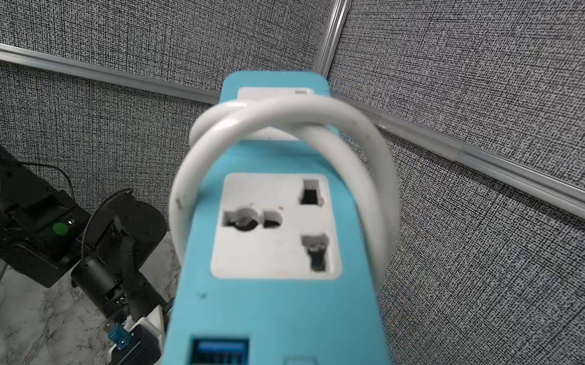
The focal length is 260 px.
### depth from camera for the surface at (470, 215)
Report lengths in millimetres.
511 mm.

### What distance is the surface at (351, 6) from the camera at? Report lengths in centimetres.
79.3 cm.

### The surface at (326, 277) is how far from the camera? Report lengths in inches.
2.5 in.

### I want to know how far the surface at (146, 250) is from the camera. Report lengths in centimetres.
28.3 cm.

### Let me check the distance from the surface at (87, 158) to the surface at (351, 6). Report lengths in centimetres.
83.1 cm.

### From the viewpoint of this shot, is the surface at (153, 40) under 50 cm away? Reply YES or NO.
NO.

